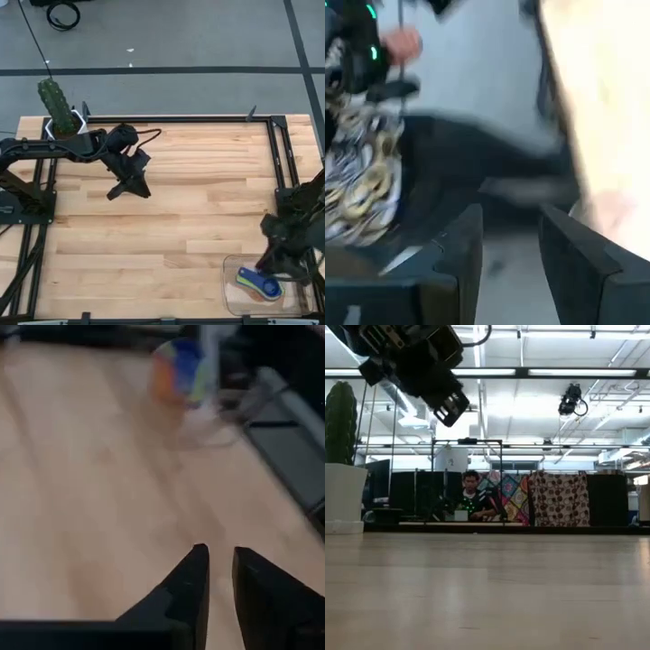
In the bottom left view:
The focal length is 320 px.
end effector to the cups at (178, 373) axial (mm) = 398
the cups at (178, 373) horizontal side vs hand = left
